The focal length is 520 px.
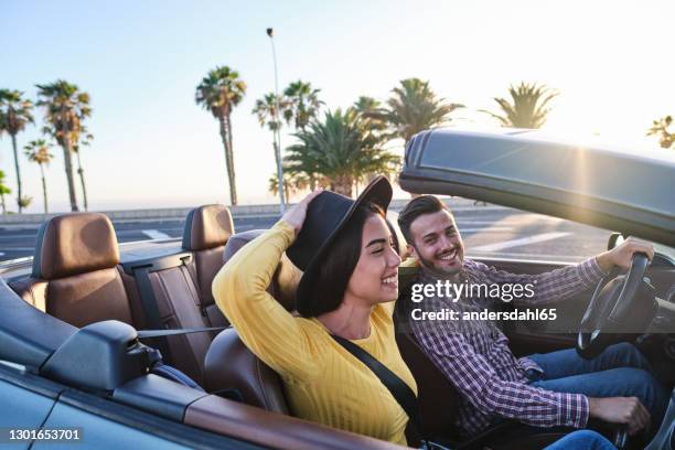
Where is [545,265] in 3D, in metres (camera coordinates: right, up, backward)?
(1.29, -0.25, -3.26)

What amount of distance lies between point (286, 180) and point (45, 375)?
125ft

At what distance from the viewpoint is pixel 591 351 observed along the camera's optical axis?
234 cm

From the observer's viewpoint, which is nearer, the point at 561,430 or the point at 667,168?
the point at 667,168

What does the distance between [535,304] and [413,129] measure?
23399 millimetres

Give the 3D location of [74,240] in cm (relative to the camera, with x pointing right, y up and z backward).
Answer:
(-144, -9, -287)

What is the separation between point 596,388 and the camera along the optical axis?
2.23 metres

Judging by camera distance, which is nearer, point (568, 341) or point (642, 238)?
point (642, 238)

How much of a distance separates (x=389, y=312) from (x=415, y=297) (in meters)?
0.23

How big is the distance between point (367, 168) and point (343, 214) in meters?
23.2

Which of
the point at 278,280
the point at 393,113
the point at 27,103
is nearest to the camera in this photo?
the point at 278,280

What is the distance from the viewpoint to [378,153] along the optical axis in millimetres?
25156

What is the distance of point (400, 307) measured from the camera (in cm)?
243

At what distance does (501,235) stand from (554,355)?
1173cm

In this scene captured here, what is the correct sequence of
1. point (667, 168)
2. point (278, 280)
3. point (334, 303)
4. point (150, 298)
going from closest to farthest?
point (667, 168), point (334, 303), point (278, 280), point (150, 298)

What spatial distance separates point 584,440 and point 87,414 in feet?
4.69

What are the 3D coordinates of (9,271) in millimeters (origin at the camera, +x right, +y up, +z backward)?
(-1808, -258, -2891)

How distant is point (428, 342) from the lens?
2191 mm

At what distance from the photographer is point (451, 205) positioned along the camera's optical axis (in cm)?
2281

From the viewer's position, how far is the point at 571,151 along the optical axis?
3.81 ft

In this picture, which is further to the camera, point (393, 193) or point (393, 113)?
point (393, 113)

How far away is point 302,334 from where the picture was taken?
1697 millimetres

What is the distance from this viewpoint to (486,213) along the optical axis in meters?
22.0
